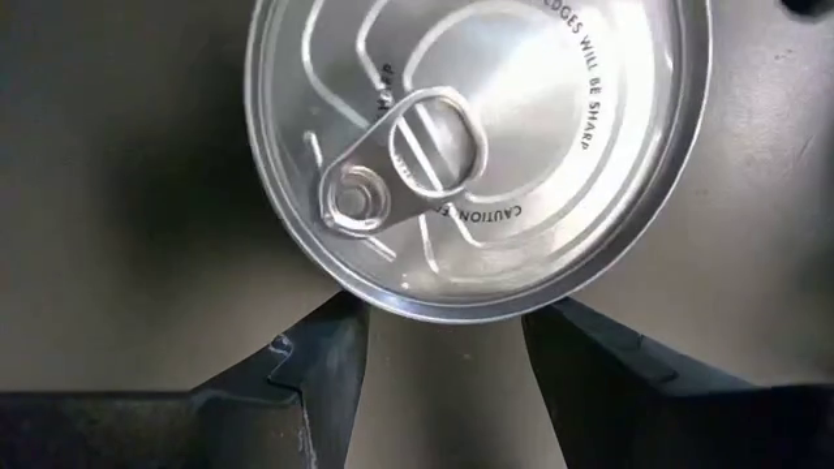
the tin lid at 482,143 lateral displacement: 0.2 cm to the right
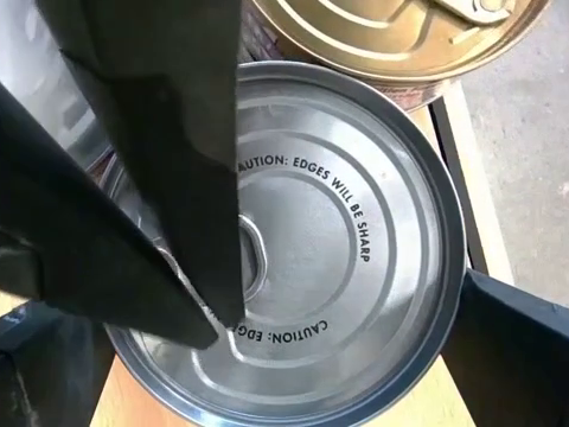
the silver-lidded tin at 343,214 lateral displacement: 1.2 cm to the right
